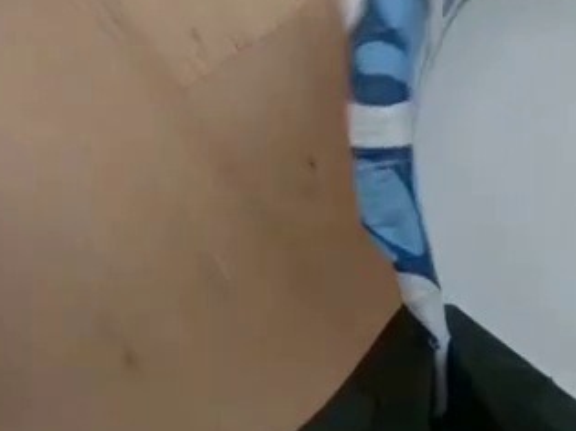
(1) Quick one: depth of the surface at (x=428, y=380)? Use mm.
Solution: Somewhere near 71 mm.
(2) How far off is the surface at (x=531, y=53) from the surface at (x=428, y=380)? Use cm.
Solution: Somewhere around 9.7 cm.
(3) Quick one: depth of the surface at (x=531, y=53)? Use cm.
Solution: It's 13.6 cm away.
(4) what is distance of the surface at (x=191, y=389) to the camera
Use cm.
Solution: Approximately 14.7 cm.
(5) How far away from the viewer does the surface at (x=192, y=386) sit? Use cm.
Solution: That's 14.6 cm.
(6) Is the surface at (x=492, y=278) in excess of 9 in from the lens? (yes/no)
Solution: no
